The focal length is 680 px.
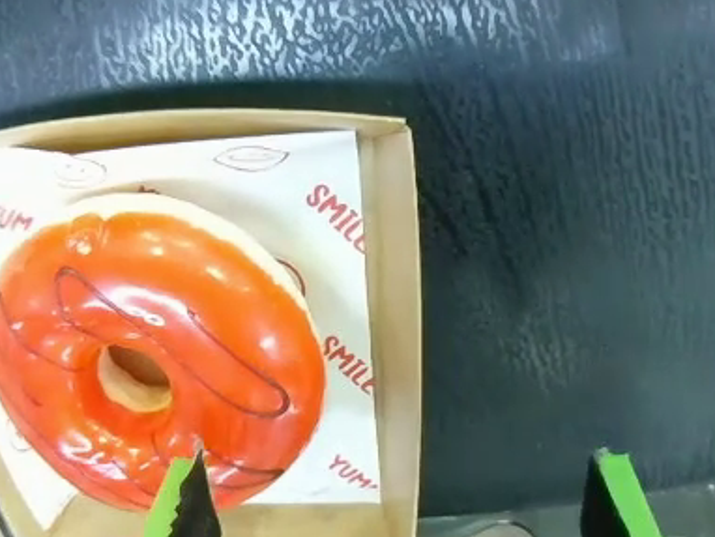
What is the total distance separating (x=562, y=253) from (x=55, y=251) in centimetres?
13.0

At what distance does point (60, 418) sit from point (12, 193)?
0.189 feet

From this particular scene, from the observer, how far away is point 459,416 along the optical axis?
20.3 cm

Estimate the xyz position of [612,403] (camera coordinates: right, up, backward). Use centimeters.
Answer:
(8.0, -4.2, -20.0)

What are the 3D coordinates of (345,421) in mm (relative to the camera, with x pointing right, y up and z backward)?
(-3, -42, -181)

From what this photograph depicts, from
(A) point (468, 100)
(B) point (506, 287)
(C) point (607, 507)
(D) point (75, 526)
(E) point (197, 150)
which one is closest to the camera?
(C) point (607, 507)

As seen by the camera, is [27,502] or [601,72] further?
[27,502]

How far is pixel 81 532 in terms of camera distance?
0.682 feet

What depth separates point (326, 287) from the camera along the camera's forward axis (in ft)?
0.520

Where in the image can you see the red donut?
(143,363)

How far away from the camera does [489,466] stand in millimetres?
211

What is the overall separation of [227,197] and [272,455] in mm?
63

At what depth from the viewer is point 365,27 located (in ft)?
0.522

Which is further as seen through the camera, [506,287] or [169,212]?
[506,287]

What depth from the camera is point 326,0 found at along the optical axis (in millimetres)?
157

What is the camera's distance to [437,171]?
173 mm

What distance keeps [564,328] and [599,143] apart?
2.17 inches

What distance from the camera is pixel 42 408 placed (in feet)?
0.523
